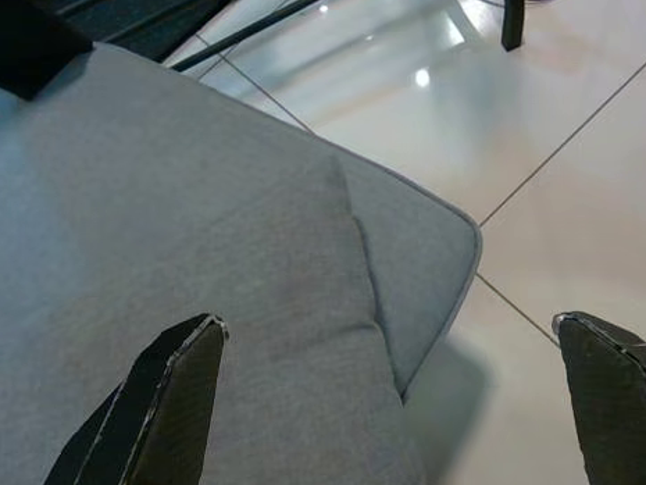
- Next, the distance between the surface at column 68, row 68 and the surface at column 116, row 442. Use cm. Format: JSON
- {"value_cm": 57.1}
- Estimate depth: the surface at column 303, row 387. Use cm. Format: JSON
- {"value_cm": 28.9}
- Checking: how far is the surface at column 584, row 409 from the surface at column 338, row 70 (cm)? Format: JSON
- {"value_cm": 86.7}
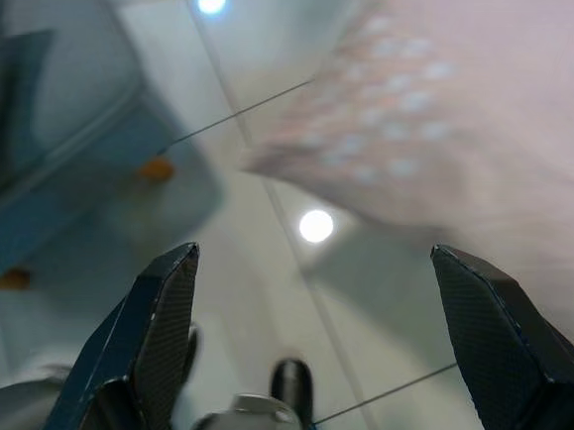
- Next, the distance between the surface at column 145, row 10 and the surface at column 343, row 387. Use cm. Format: JSON
- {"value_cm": 88.0}
- Estimate depth: the surface at column 145, row 10. Use cm. Format: JSON
- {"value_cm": 89.2}
- Checking: how far is the surface at column 21, row 101 from the surface at column 419, row 55 (cm)? Format: JSON
- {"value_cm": 42.3}
